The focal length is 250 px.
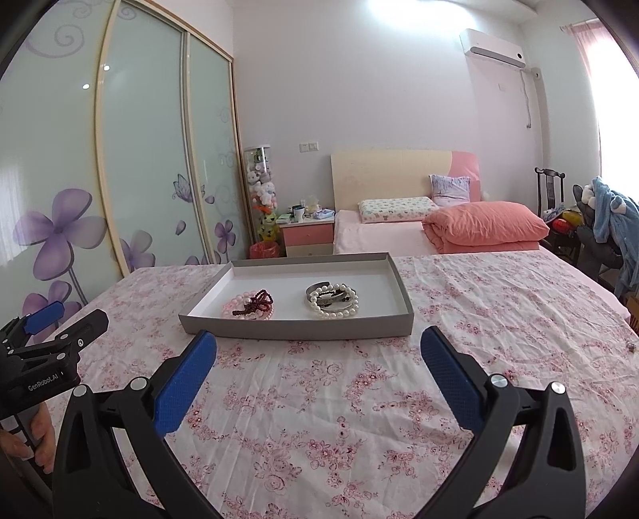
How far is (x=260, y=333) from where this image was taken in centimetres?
30.3

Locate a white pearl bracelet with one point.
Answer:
(334,304)

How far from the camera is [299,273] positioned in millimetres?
483

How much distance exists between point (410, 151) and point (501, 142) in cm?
114.5

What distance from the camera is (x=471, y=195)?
2.019 metres

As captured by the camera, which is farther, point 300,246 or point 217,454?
point 300,246

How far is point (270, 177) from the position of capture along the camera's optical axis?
7.060ft

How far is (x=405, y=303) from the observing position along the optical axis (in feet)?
1.038

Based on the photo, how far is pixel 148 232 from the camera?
1.093m

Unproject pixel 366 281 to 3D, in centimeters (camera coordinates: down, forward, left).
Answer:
(4.0, 42.8, -8.4)

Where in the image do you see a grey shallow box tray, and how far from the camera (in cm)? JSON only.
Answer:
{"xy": [296, 330], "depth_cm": 29.3}

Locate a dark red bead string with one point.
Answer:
(257, 303)

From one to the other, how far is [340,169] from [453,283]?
197.1cm

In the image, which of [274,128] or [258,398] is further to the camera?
[274,128]

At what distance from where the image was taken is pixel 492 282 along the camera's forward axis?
14.42 inches

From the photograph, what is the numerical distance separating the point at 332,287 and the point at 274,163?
212.6cm

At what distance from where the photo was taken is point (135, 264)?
0.978 m

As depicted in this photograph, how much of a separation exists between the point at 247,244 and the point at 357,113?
1.670 m

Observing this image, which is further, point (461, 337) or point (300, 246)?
point (300, 246)

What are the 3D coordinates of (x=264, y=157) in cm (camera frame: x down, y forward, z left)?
(-92.9, 207.8, 49.1)

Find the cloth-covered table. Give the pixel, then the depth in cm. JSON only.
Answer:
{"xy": [479, 319], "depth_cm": 28.4}
